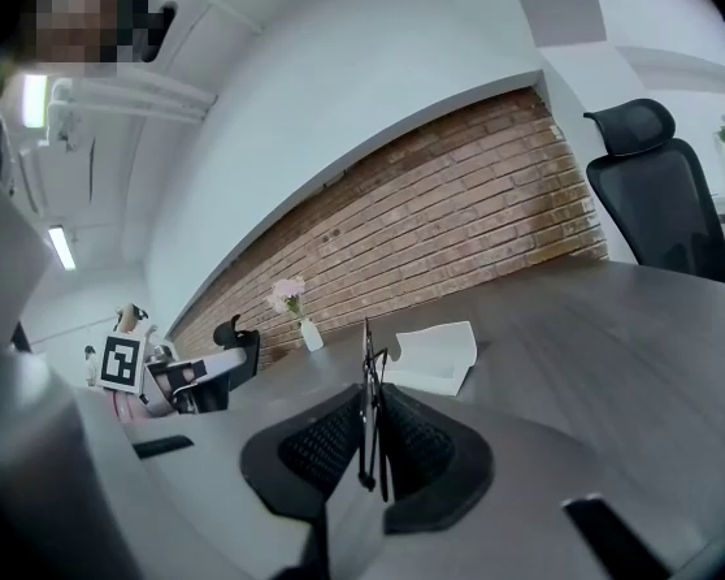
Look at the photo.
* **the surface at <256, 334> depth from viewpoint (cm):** 108.1
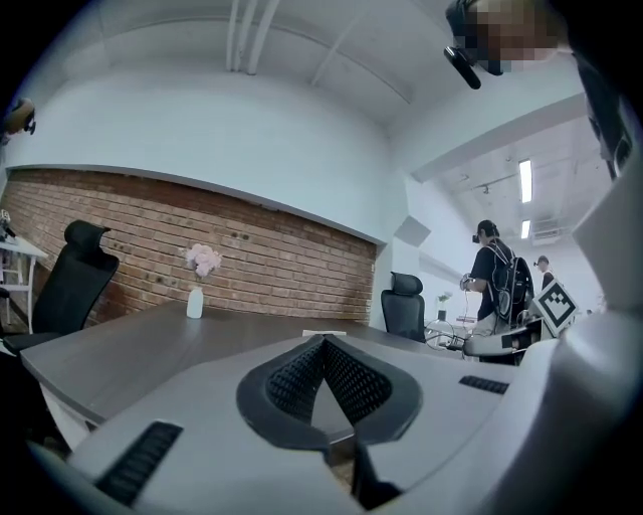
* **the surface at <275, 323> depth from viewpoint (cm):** 72.9
